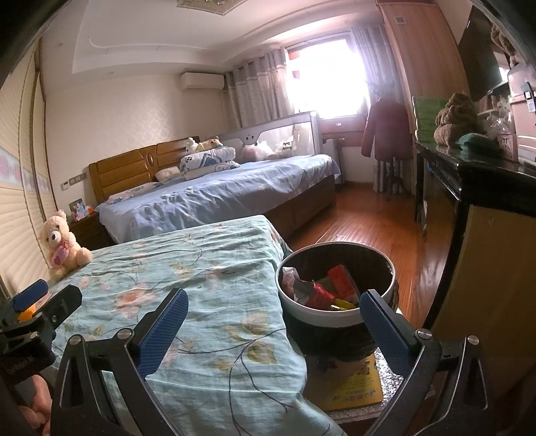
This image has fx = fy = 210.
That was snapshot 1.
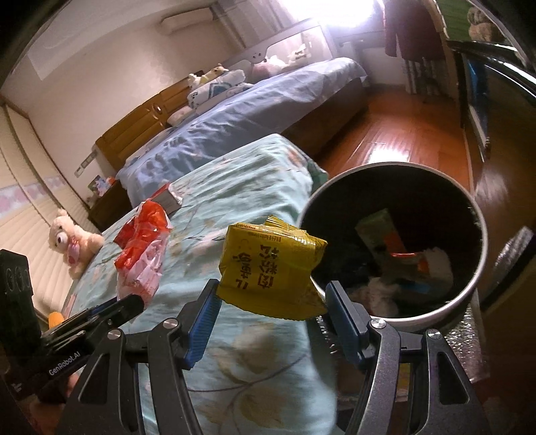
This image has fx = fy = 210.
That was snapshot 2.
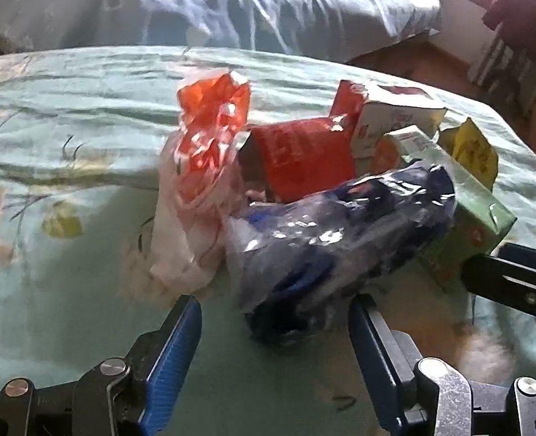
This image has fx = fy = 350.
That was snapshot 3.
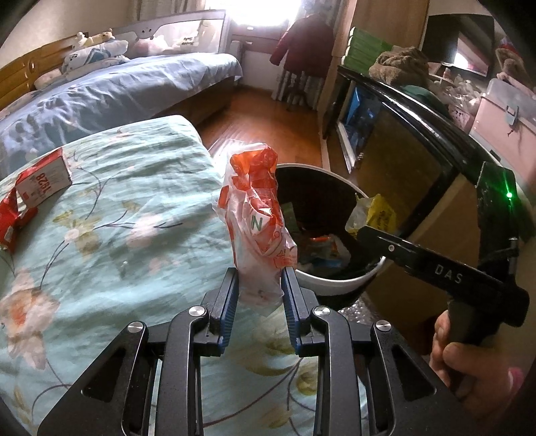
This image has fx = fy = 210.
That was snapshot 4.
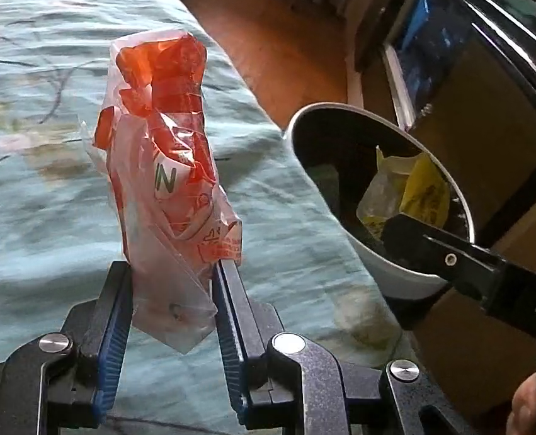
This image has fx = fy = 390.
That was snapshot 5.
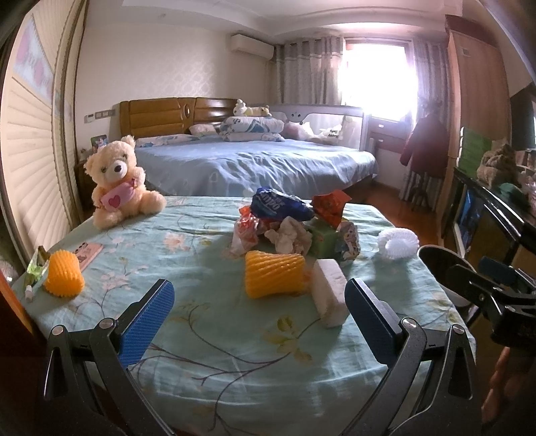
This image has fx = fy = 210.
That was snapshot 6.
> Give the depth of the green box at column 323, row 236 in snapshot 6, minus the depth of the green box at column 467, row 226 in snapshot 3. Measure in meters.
0.17 meters
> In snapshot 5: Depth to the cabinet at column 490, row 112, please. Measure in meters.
approx. 0.49 meters
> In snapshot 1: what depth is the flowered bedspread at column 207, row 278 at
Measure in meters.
approx. 0.33 meters
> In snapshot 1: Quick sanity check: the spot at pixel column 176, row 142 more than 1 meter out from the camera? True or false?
true
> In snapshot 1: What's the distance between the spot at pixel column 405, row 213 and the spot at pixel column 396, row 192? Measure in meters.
approx. 0.67 meters
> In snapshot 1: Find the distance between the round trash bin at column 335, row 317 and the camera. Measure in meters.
approx. 0.24 meters
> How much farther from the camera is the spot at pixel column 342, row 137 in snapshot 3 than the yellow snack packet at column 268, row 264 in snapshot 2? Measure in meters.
0.06 meters
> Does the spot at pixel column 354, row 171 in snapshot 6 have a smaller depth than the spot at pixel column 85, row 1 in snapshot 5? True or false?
false
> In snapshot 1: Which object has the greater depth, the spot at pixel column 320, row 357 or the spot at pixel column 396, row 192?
the spot at pixel column 396, row 192
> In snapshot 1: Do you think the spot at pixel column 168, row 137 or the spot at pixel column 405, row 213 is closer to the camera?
the spot at pixel column 405, row 213
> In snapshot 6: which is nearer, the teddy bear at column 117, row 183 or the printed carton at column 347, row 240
the printed carton
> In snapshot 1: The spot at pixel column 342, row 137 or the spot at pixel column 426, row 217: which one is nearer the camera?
the spot at pixel column 426, row 217
